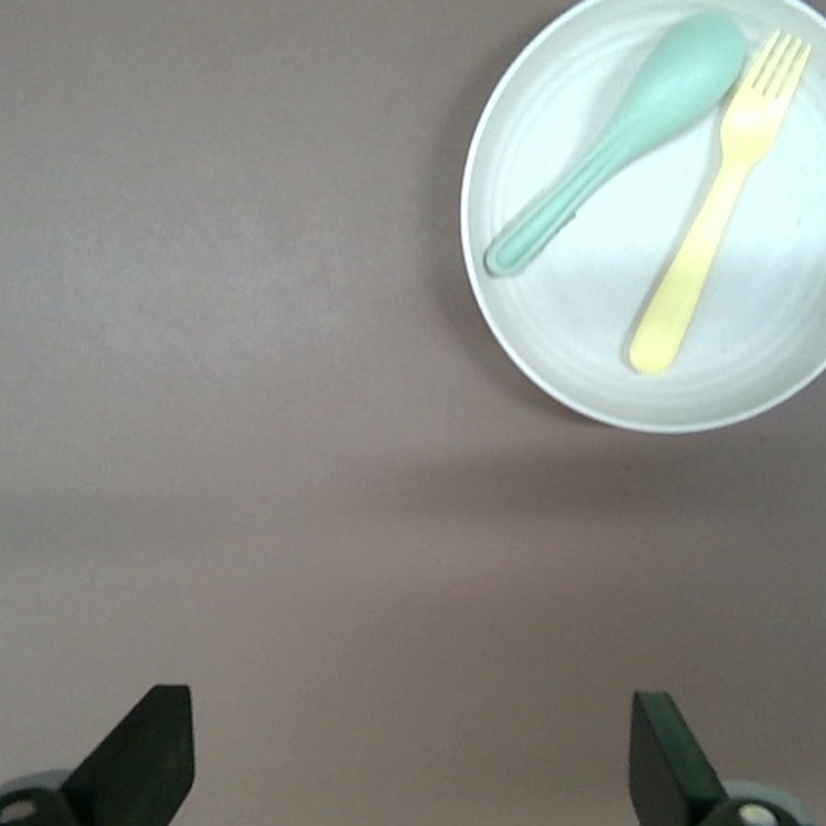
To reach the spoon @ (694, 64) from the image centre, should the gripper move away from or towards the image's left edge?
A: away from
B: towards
A
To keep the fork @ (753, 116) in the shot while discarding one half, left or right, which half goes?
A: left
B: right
A
